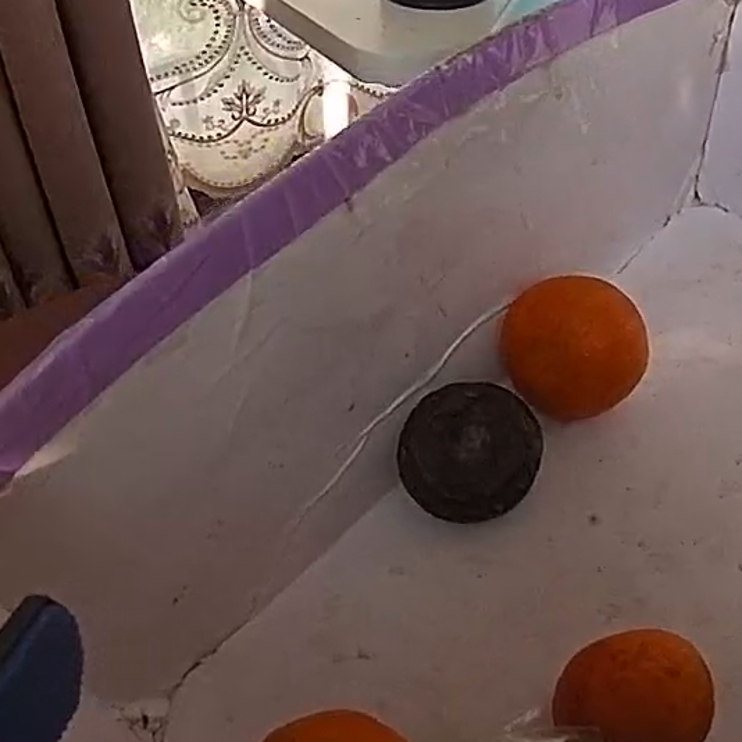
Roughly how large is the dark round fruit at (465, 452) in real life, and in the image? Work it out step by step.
Physical size ≈ 4.0 cm
Edges: (398, 452), (541, 452)
Size in the image = 541 - 398 = 143 px
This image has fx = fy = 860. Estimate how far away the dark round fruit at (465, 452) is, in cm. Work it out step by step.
Depth = focal length * physical size / size in the image = 860 * 4.0 / 143 = 24.1 cm
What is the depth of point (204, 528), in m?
0.195
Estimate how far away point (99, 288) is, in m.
0.757
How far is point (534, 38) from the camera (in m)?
0.213
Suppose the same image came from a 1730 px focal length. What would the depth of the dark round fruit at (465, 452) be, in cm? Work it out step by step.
Depth = focal length * physical size / size in the image = 1730 * 4.0 / 143 = 48.4 cm
